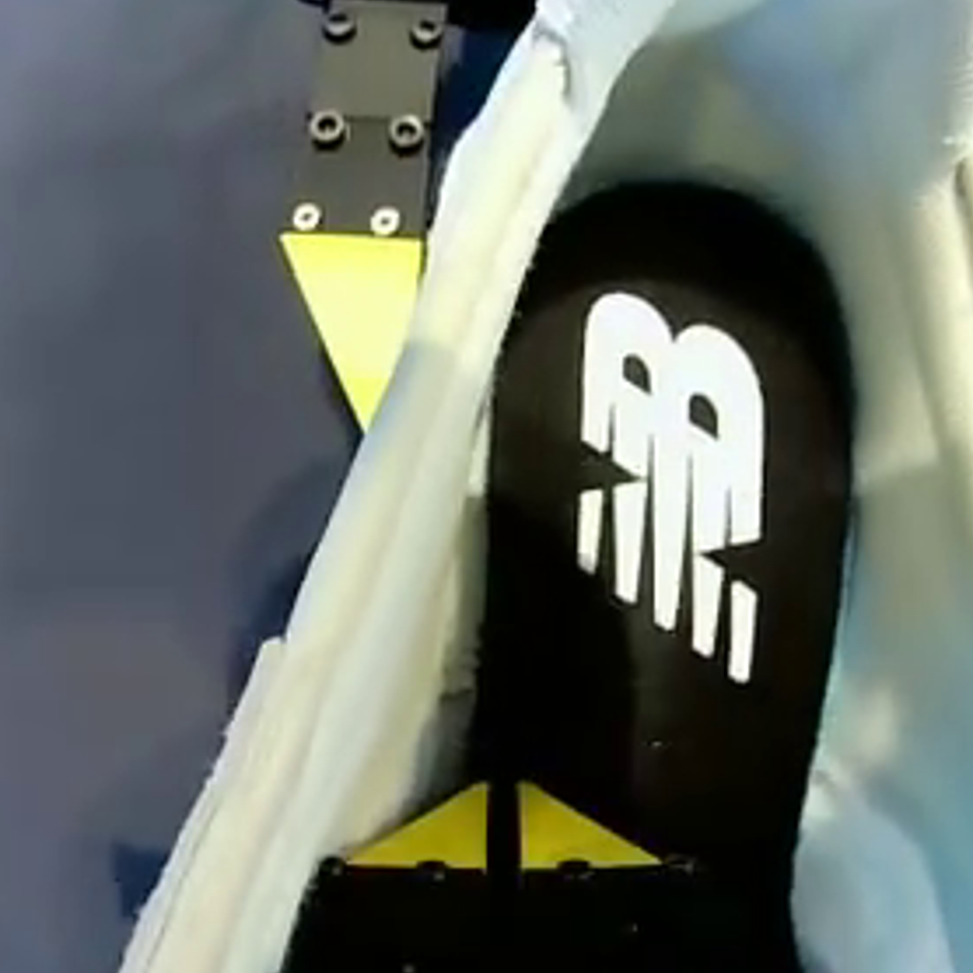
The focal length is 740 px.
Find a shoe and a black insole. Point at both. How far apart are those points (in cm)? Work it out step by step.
Shoe: pixel (610, 460), depth ≈ 11.4 cm
Black insole: pixel (673, 411), depth ≈ 11.3 cm
Offset across the image ≈ 1.3 cm
Depth offset = 11.4 - 11.3 = 0.1 cm
Distance = sqrt(offset across the image^2 + depth offset^2) = sqrt(1.3^2 + 0.1^2) = 1.3 cm
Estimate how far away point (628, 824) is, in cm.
11.0
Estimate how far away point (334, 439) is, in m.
0.15
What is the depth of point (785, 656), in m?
0.11
